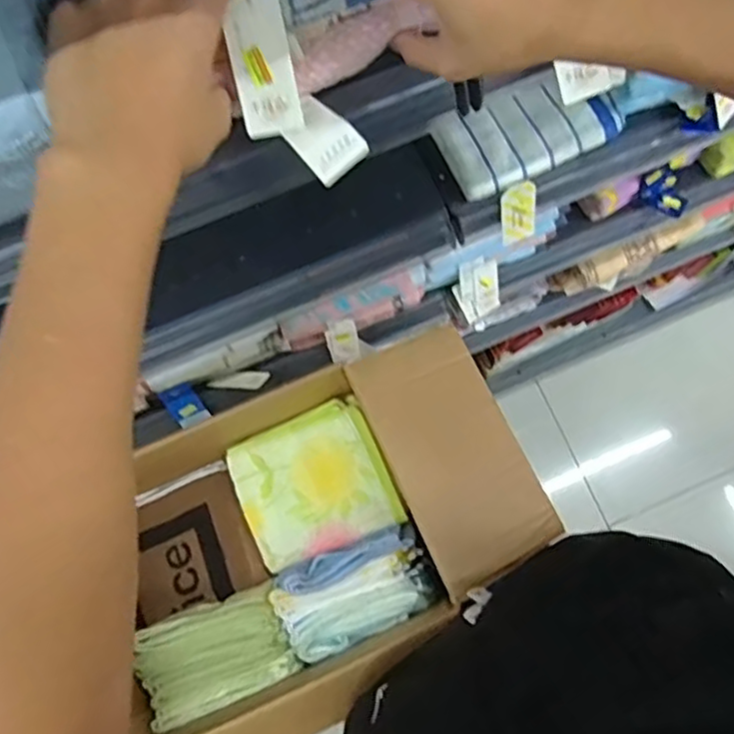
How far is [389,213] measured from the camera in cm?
70.5

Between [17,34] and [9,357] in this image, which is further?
[17,34]

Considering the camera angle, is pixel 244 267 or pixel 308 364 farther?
pixel 308 364

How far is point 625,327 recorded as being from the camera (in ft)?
4.683

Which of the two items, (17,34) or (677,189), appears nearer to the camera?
(17,34)

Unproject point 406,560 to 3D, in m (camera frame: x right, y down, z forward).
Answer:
(0.053, 0.244, 0.845)

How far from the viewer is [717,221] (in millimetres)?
1096

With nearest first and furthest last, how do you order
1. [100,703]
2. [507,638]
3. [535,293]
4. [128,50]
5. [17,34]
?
[100,703] < [128,50] < [17,34] < [507,638] < [535,293]

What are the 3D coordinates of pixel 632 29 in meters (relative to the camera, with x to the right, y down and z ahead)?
(0.139, -0.176, 0.332)

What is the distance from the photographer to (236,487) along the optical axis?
0.883 metres

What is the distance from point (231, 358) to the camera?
0.855 meters

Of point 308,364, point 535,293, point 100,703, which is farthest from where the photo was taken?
point 535,293

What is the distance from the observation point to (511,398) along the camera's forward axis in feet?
4.926

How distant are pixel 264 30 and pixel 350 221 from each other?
32.0 cm

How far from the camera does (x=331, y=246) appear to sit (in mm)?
718

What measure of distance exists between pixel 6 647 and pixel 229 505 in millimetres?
669

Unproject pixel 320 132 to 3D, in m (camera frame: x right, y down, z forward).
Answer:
(-0.028, -0.146, 0.411)

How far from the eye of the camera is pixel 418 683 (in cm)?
59.6

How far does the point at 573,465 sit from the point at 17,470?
1.419 m

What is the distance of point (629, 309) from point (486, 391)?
0.751 metres

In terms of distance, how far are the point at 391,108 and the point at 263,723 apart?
0.602 metres

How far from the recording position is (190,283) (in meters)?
0.688

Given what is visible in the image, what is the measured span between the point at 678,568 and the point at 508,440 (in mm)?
324
